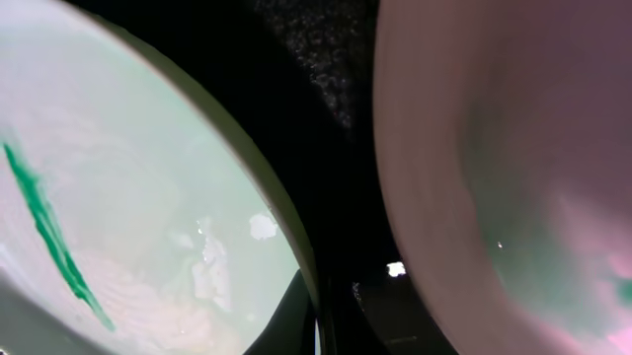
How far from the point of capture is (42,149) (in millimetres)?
119

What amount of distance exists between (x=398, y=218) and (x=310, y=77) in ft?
0.147

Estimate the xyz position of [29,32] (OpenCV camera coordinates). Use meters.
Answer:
(-0.087, -0.044, 0.098)

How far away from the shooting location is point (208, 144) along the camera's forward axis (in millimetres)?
94

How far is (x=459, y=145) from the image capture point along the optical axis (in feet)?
0.242

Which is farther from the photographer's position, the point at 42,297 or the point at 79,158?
the point at 42,297

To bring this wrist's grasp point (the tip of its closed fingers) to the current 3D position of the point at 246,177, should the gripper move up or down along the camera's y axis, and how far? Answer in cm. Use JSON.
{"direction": "up", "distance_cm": 3.5}

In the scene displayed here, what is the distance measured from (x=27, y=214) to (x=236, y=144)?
0.116 metres

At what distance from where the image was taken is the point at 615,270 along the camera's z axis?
0.237ft

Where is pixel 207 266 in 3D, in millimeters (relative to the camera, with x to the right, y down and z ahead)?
(-39, 34, 118)

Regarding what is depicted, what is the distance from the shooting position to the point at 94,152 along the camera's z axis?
0.366ft

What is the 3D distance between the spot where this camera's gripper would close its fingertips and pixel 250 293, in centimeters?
3.2

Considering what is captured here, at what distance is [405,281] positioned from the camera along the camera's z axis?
96 millimetres

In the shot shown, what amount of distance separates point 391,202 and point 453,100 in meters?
0.031

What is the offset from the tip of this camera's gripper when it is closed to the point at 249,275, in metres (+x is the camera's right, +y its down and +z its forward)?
(-0.022, 0.000, 0.018)

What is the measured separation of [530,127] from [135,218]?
127mm

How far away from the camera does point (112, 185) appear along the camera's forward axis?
0.382 ft

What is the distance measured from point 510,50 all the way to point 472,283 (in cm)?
6.0

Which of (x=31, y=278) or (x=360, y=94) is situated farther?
(x=31, y=278)

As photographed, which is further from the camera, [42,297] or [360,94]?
[42,297]

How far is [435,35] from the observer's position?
0.218ft

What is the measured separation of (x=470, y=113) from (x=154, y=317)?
0.481ft

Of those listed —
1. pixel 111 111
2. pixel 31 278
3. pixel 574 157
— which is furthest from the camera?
pixel 31 278

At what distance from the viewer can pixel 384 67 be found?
0.073 m

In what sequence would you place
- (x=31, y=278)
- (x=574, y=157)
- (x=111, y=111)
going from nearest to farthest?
(x=574, y=157)
(x=111, y=111)
(x=31, y=278)

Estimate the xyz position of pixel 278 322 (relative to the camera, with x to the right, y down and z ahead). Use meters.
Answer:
(-0.007, 0.029, 0.064)

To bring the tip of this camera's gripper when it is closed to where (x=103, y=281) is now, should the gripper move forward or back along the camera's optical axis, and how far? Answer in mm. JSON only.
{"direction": "forward", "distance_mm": 47}
